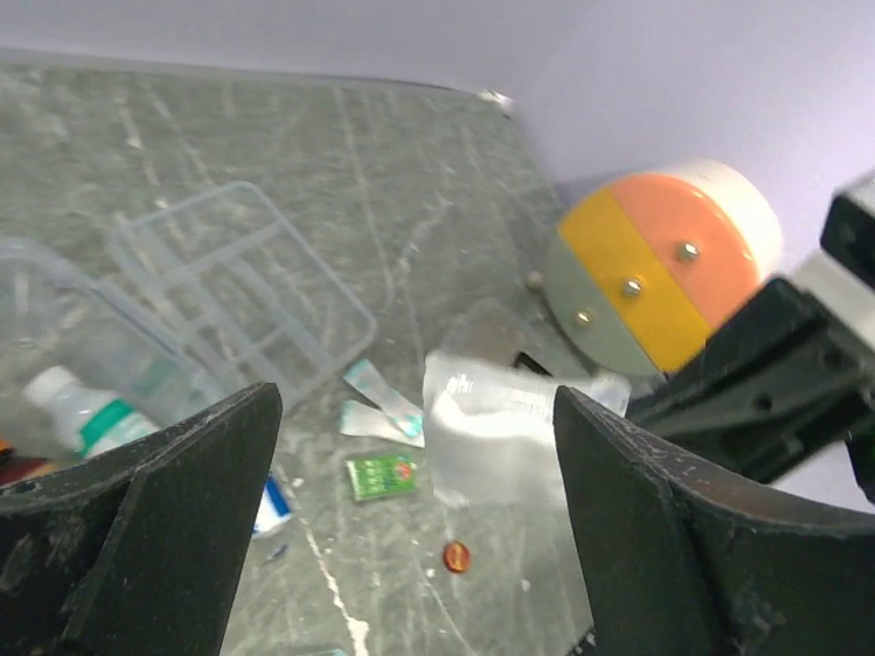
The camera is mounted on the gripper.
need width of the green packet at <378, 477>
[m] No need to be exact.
0.03 metres
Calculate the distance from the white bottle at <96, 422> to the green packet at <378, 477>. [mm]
217 millimetres
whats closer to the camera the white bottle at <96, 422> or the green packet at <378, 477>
the white bottle
